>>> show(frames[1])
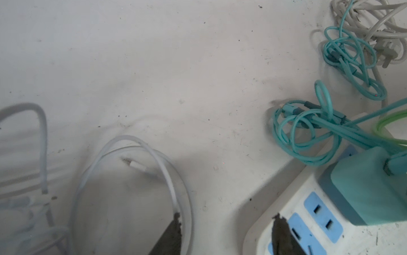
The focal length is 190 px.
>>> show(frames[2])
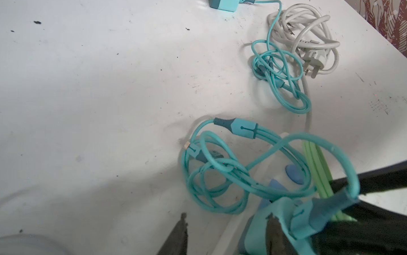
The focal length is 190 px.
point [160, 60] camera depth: 23.2 cm
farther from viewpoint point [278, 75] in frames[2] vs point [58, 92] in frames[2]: point [278, 75] in frames[2]
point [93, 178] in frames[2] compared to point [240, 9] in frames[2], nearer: point [93, 178] in frames[2]
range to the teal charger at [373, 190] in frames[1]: 11.5 cm
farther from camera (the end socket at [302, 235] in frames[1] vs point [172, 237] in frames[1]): the end socket at [302, 235] in frames[1]
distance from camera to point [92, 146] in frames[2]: 17.5 cm
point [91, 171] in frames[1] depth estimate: 16.2 cm
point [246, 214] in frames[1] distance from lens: 16.4 cm
